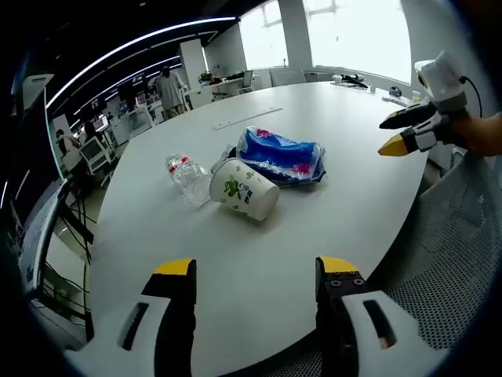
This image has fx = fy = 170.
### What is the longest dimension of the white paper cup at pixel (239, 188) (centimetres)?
Approx. 9 cm

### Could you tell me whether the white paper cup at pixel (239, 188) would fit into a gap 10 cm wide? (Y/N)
Y

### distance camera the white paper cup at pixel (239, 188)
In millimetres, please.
Approx. 211 mm

